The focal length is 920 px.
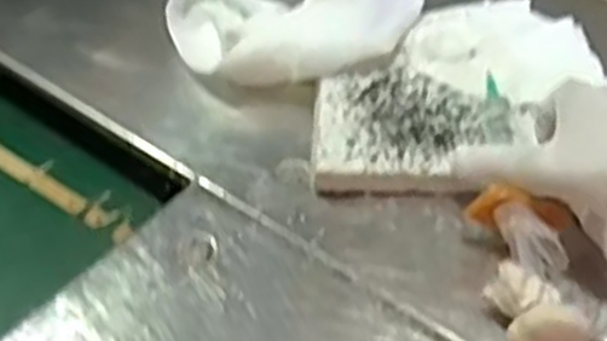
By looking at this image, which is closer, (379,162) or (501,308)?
(501,308)

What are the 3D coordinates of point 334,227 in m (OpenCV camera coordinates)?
(0.016, 0.029, 0.468)

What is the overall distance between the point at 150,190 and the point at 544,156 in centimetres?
22.4

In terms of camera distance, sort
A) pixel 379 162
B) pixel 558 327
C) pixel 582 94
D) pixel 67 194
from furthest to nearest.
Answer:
pixel 67 194 → pixel 379 162 → pixel 582 94 → pixel 558 327

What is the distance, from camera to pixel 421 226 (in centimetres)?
47.1

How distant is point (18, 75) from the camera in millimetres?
561

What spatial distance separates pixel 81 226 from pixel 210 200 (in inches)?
3.29

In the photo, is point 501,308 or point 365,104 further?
point 365,104

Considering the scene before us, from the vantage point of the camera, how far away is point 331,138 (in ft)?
1.60

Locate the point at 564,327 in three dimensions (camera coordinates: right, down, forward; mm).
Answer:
(109, 66, 388)

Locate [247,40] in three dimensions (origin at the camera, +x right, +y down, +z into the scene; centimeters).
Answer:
(-3.2, -7.3, 52.4)

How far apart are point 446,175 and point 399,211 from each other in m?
0.03

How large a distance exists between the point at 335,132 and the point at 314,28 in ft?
0.21

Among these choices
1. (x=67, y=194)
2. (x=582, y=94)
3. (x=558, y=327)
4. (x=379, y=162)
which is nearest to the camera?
(x=558, y=327)

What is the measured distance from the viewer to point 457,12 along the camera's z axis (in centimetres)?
56.1

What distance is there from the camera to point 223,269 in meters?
0.45

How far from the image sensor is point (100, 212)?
0.52m

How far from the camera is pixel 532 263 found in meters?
0.43

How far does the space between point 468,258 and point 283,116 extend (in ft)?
0.46

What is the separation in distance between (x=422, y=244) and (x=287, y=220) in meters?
0.07

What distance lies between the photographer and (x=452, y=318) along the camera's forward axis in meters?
0.43

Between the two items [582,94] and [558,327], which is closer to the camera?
[558,327]

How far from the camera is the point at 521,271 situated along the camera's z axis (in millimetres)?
411
